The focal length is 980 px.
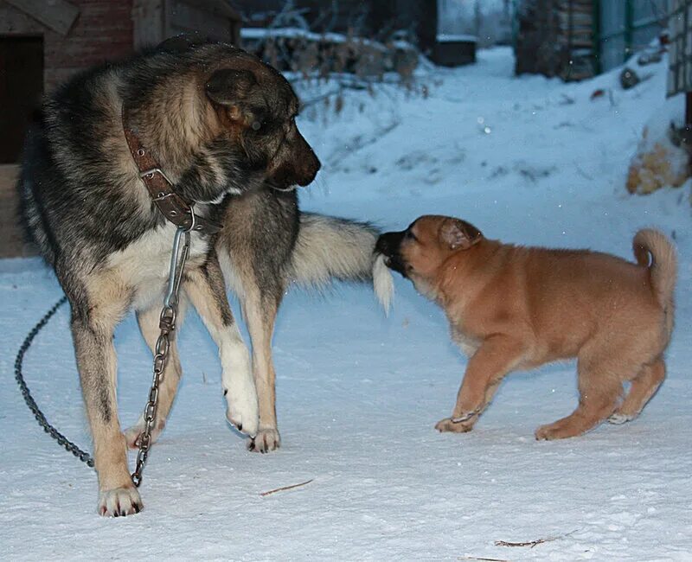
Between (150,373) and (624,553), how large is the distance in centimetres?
324

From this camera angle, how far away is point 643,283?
13.0ft

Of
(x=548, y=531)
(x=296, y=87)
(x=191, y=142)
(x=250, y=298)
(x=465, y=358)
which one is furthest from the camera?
(x=296, y=87)

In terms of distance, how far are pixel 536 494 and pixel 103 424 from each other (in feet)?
4.85

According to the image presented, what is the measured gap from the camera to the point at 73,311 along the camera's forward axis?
3461 millimetres

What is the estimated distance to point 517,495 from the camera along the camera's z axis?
3.17m

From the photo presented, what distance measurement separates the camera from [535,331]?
4.12 metres

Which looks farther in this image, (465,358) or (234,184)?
(465,358)

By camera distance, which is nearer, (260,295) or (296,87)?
(260,295)

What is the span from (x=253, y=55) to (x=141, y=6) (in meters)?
5.07

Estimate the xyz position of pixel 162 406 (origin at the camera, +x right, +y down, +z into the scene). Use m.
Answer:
(-0.78, 0.53, 4.16)

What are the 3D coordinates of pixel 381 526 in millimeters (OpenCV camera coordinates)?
(106, 741, 2959)

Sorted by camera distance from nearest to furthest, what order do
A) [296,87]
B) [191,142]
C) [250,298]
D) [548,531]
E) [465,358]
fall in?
1. [548,531]
2. [191,142]
3. [250,298]
4. [465,358]
5. [296,87]

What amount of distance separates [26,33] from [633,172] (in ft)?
19.4

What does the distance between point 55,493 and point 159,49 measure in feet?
5.65

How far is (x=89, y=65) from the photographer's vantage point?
8.45 m

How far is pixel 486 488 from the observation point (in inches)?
128

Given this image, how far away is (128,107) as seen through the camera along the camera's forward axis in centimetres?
348

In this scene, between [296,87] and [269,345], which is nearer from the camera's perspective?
[269,345]

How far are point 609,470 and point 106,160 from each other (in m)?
2.06

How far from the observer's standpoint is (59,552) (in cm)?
287

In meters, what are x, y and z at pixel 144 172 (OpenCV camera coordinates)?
(-0.70, -0.38, 3.40)

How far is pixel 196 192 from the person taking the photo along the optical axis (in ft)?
11.5
